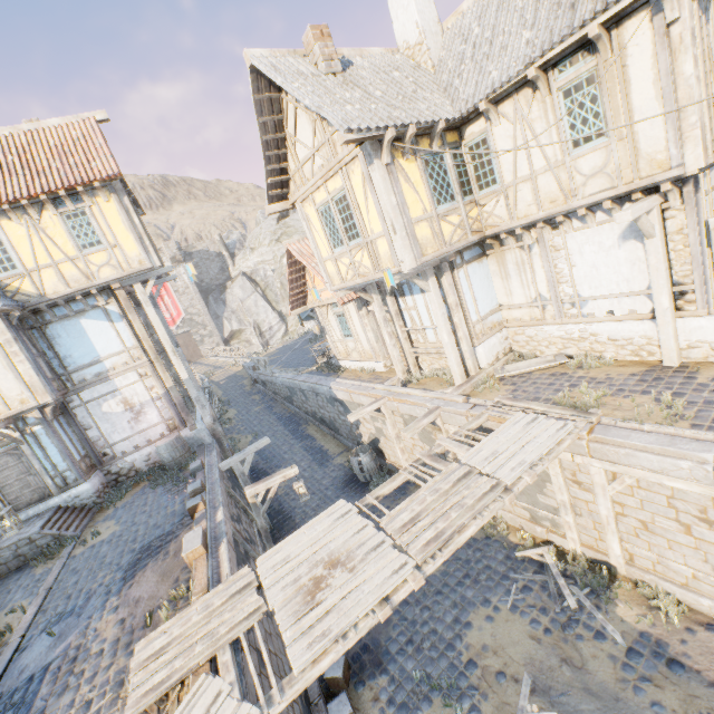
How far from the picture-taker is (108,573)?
8.41 m

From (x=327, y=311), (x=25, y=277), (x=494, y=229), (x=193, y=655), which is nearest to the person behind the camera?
(x=193, y=655)

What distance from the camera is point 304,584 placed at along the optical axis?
5699 mm

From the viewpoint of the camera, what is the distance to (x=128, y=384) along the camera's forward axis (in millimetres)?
13273

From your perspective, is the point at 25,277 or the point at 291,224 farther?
the point at 291,224

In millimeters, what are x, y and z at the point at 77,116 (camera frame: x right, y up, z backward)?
(-10238, 8807, -13078)

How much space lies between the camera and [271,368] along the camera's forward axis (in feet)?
79.4

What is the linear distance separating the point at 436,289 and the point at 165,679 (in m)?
9.46

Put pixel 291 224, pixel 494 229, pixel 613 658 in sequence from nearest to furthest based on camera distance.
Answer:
pixel 613 658, pixel 494 229, pixel 291 224

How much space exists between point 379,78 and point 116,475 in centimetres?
1559

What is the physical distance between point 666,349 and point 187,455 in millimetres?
14742

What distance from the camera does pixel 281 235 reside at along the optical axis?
5081 centimetres

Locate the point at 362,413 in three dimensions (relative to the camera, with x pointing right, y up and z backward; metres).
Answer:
(0.17, -1.86, -11.76)

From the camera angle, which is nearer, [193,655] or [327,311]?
[193,655]

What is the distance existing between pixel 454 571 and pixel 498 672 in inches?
91.6

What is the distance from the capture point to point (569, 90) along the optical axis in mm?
7301

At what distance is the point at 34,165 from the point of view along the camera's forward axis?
11.8 meters

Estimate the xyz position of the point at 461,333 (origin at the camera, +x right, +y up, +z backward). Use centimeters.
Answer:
(307, 71, -1052)

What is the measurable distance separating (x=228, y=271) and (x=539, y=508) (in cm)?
5056

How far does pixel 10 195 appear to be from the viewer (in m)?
10.9

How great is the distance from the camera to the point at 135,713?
4.73 metres

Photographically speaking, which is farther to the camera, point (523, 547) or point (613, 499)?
point (523, 547)

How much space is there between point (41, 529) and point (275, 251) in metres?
43.9
